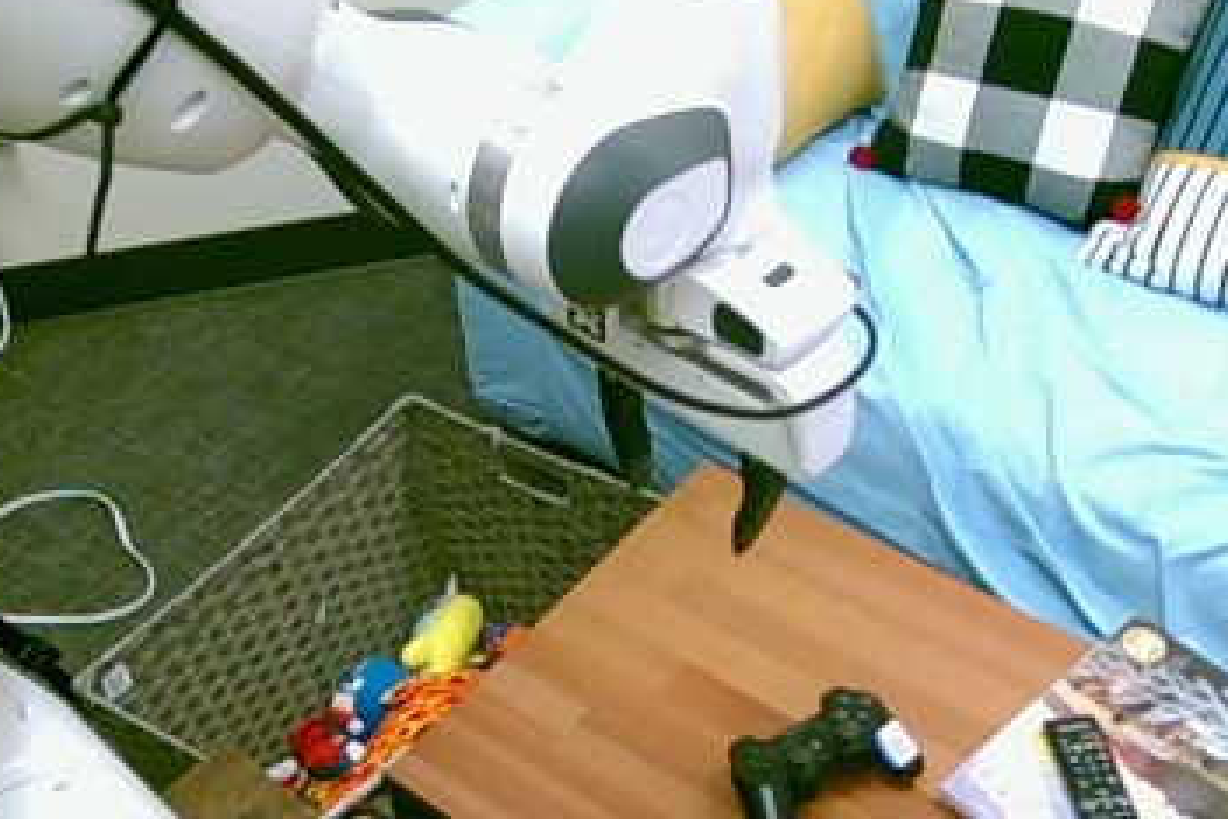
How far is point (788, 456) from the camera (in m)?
0.73
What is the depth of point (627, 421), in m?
0.83
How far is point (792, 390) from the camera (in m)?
0.69
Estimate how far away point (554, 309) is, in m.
0.80
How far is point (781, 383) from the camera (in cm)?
68.9
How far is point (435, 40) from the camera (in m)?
0.61
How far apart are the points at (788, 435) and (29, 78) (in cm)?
43.2
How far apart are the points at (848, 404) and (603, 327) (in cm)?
15.4
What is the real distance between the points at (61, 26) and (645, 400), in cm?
50.0
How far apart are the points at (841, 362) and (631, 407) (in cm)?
16.2
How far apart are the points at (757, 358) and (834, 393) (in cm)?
4.6
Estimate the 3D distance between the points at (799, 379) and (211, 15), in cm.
37.5
